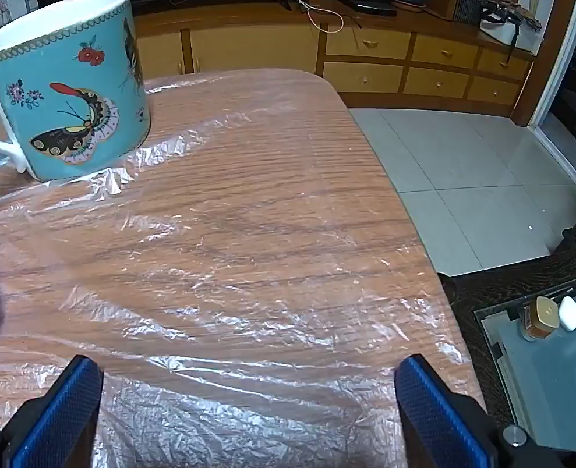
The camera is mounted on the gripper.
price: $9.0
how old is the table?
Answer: can't tell from the photo
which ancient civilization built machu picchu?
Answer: the inca
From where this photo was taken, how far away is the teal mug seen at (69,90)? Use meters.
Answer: Approximately 0.129 m
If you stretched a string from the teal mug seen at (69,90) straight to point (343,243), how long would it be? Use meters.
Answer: Approximately 0.137 m
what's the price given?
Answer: $9.0
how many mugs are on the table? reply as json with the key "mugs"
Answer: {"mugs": 1}
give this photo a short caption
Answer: butterfly mug on a plastic-covered wooden table
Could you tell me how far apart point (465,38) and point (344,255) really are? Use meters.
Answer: Approximately 1.981 m
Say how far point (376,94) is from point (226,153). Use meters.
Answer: Approximately 1.757 m
